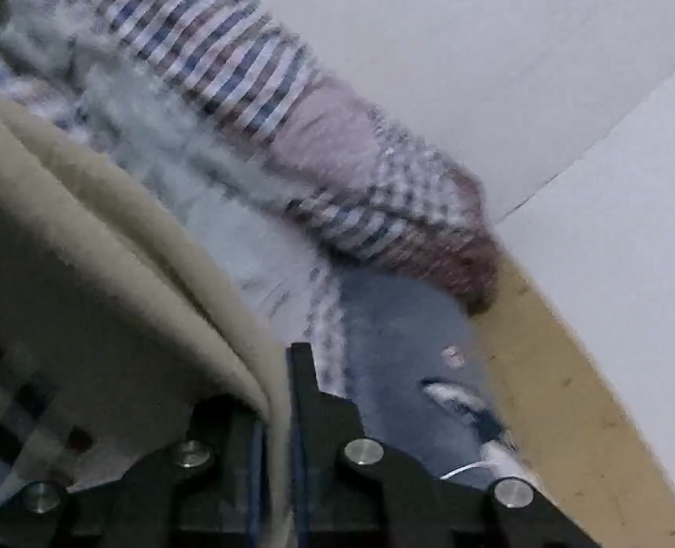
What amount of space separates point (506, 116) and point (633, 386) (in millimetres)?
981

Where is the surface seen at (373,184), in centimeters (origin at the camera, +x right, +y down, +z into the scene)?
(8.2, -19.6, 106.2)

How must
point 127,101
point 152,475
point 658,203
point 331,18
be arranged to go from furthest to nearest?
point 331,18, point 658,203, point 127,101, point 152,475

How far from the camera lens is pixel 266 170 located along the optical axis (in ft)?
3.311

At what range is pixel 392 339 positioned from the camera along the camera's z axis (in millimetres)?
934

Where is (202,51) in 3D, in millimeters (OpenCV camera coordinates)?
(-271, -459, 900)

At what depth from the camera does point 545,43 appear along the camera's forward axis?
54.30 inches

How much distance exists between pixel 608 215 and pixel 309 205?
2.953 feet

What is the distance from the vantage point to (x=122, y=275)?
79 mm

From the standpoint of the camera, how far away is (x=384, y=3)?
4.289 ft

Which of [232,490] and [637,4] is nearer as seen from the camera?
[232,490]

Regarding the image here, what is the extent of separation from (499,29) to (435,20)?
219mm

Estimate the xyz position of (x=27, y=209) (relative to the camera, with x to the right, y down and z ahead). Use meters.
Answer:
(-0.051, -0.010, 0.068)

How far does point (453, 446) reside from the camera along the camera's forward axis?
629mm

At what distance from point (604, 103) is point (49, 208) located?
183.3cm

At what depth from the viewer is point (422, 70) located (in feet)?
4.618

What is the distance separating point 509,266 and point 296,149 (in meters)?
0.682

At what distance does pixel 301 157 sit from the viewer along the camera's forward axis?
1014 millimetres

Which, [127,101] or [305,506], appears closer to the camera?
[305,506]

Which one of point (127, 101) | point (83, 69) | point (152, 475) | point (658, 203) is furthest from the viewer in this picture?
point (658, 203)

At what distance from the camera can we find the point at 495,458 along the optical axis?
626mm

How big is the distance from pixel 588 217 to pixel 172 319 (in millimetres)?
1495
